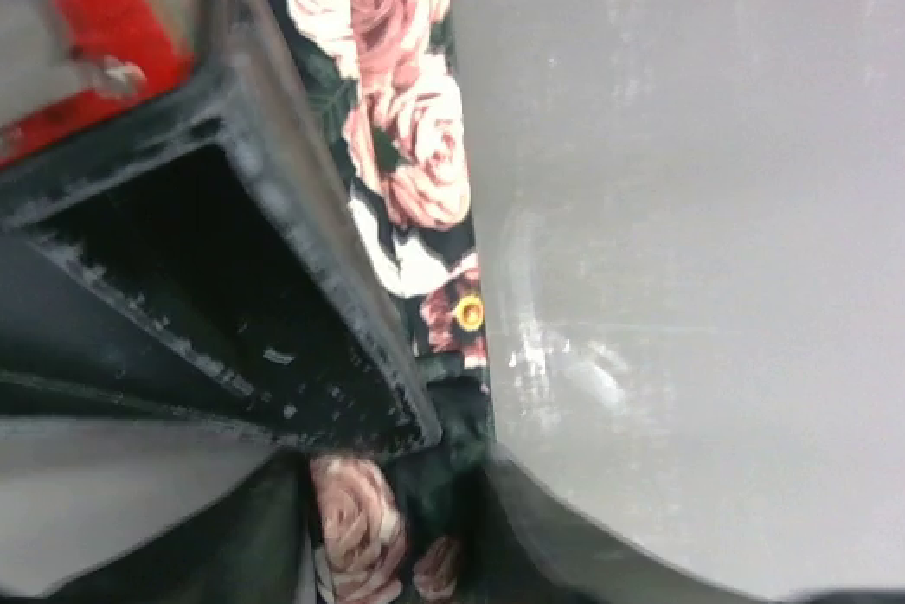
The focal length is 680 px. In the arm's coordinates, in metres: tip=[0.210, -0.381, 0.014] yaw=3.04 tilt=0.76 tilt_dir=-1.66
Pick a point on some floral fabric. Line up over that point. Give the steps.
Floral fabric: pixel (364, 19)
Where the gripper would land: (386, 458)
Gap right in the picture ~ -0.004 m
Gap up in the picture ~ 0.087 m
Picture right, in the arm's axes = (cos(yaw), sin(yaw)) = (cos(3.04), sin(3.04)) = (-0.995, 0.101)
Picture up, in the arm's axes = (-sin(yaw), cos(yaw)) = (-0.101, -0.995)
Move = gap right * picture right + gap up * picture up = -0.004 * (-0.995, 0.101) + 0.087 * (-0.101, -0.995) = (-0.005, -0.087) m
Goal = tip + move = (0.210, -0.381) + (-0.005, -0.087) = (0.205, -0.468) m
Distance to move = sqrt((-0.005)**2 + (-0.087)**2) = 0.087 m
Lined up before moving (within 0.02 m)? 0.087 >= 0.02, so no
